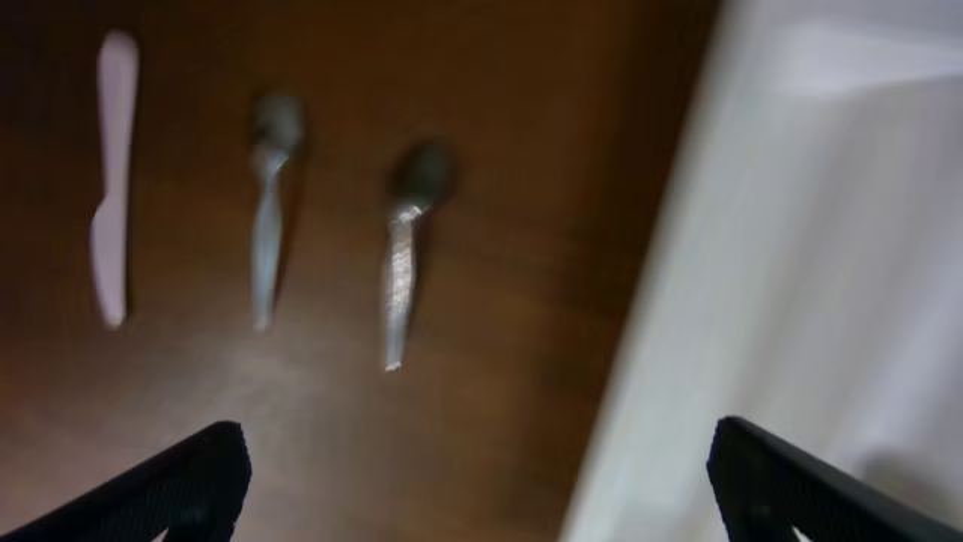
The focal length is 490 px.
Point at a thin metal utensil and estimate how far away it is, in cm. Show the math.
Position in the image: (426, 170)
Opposite edges: (383, 326), (434, 142)
Apparent size = √((434 - 383)² + (326 - 142)²) = 191 px
Real size ≈ 10.5 cm
Depth = focal length × real size / apparent size = 490 × 10.5 / 191 = 26.9 cm
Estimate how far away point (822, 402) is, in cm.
23.0
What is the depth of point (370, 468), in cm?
30.0
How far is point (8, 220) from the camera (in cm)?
32.3
